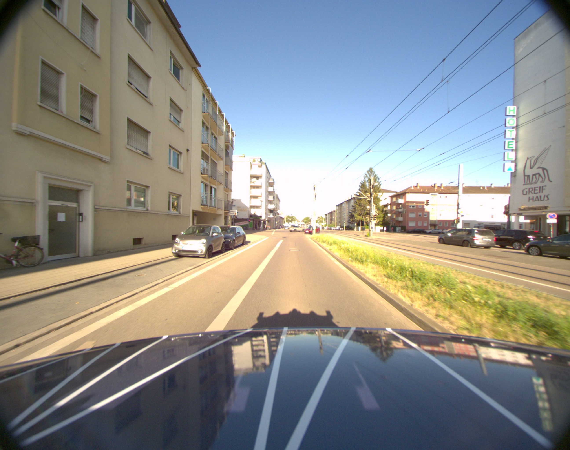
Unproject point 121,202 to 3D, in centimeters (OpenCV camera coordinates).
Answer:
(-790, -120, 961)

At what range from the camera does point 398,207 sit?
62.5 metres

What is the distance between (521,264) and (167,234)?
17947 mm

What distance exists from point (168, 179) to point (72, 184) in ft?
19.4

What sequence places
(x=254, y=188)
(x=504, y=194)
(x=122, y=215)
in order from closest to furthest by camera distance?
(x=122, y=215)
(x=254, y=188)
(x=504, y=194)

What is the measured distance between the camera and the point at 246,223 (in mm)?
54889

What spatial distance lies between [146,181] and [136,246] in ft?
12.0

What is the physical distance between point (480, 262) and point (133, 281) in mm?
13074

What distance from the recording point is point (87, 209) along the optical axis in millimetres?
8006

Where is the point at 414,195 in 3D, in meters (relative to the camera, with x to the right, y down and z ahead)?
(38.53, -9.36, 59.89)

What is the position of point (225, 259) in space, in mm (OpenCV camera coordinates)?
(-2988, 1615, 9917)

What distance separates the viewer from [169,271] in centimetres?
715

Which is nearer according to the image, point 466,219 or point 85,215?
point 85,215

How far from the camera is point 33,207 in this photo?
6.38m

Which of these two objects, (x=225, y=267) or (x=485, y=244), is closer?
(x=225, y=267)

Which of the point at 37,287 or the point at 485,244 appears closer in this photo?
the point at 37,287

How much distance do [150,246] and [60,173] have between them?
5.45 m

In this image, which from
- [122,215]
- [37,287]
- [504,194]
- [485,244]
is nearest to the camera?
[37,287]

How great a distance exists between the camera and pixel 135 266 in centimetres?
749

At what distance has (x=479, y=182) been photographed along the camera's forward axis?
6472cm

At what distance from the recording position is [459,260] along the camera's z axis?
28.3 ft

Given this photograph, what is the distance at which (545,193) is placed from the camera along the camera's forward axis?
21.2 metres

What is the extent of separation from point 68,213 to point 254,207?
159 feet
